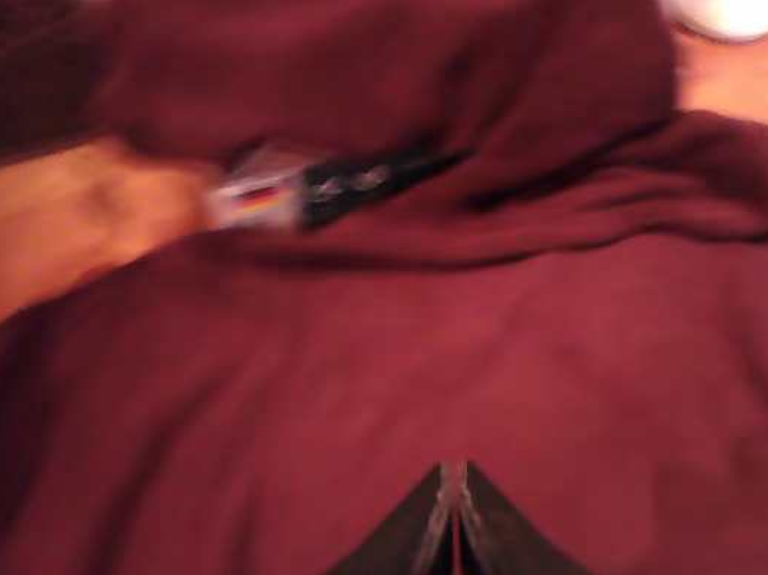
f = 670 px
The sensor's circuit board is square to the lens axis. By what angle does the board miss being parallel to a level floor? ~41°.
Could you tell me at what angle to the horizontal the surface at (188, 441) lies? ~2°.
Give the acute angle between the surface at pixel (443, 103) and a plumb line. ~22°.
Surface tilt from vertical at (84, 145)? ~90°.
